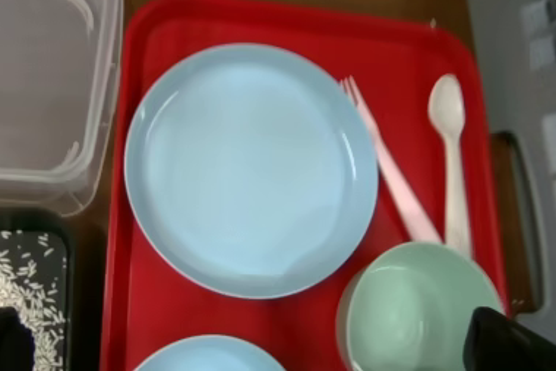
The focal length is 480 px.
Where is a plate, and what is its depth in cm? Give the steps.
Pixel: (253, 178)
Edges: (177, 63), (321, 279)
Size in the image = √((321 − 177)² + (279 − 63)²) = 260 px
Physical size ≈ 18.4 cm
Depth = focal length × physical size ÷ size in the image = 480 × 18.4 ÷ 260 = 34.0 cm
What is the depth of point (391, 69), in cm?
40.4
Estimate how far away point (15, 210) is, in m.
0.297
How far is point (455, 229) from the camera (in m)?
0.375
